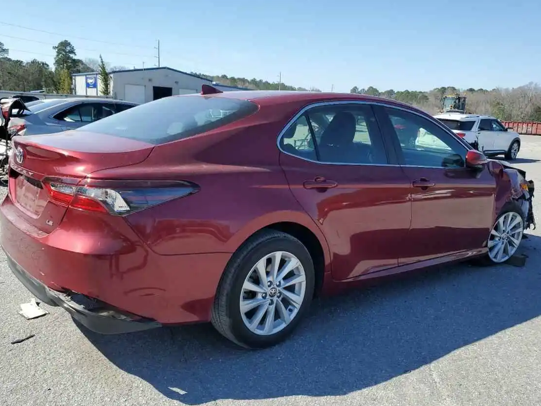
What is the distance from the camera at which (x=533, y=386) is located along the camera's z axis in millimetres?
2863

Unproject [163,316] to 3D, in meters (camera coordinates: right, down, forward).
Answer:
(-0.60, 0.64, 2.65)

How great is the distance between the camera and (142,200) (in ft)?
8.21

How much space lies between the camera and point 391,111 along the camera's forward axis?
157 inches

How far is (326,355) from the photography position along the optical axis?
10.1ft

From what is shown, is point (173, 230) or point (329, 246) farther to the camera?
point (329, 246)

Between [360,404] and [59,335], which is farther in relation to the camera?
[59,335]

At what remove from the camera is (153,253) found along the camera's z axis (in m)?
2.52

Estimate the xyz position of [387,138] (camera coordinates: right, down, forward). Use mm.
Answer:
(953, -526, 3856)

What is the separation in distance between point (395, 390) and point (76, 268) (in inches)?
76.1

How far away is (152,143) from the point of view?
2.81 m

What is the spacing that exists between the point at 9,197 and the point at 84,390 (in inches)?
59.3

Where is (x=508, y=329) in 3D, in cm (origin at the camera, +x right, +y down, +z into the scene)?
(182, 97, 359)

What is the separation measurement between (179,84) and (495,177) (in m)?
48.5

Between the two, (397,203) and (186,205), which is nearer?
(186,205)

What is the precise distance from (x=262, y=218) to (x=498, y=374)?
1801mm

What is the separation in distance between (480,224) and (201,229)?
3.11 meters

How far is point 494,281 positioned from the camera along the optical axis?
4643 mm

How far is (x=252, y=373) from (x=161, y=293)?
774 mm

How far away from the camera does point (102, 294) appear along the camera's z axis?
2485 mm

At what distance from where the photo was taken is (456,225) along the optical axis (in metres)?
4.30
